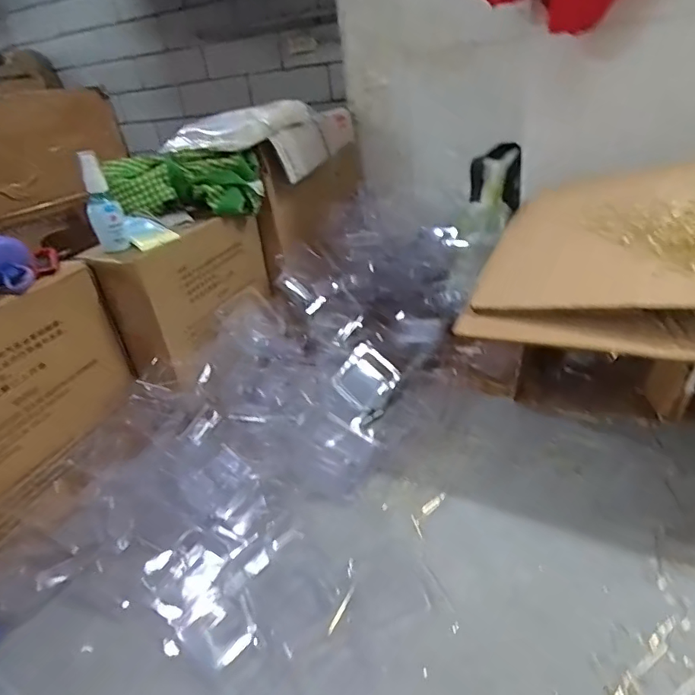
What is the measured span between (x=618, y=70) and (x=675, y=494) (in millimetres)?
600

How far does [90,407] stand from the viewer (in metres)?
0.656

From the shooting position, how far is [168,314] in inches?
27.14

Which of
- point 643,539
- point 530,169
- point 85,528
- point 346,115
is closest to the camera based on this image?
point 643,539

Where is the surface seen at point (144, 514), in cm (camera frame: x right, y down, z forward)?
(-23.7, 19.5, 59.0)

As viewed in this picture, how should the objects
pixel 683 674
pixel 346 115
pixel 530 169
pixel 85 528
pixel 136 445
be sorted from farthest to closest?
1. pixel 346 115
2. pixel 530 169
3. pixel 136 445
4. pixel 85 528
5. pixel 683 674

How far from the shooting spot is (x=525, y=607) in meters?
0.454

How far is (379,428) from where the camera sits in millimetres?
693

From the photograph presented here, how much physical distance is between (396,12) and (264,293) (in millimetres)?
610

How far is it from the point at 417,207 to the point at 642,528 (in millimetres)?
722

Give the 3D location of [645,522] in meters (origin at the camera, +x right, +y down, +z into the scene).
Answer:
(0.310, 0.182, 0.514)

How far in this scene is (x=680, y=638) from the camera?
0.413 metres

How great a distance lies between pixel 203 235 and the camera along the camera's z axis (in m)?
0.742

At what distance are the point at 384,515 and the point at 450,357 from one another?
32.0cm

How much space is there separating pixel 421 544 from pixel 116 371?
46.2 centimetres

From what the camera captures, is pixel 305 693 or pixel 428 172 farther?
pixel 428 172

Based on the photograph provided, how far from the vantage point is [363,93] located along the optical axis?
1039 mm

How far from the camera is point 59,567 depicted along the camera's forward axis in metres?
0.543

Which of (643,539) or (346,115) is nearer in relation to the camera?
(643,539)

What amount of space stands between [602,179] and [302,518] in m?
0.607

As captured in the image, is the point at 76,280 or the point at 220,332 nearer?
the point at 76,280

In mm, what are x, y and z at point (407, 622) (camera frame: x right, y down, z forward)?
(56, 252, 457)

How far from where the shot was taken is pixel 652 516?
1.698 feet
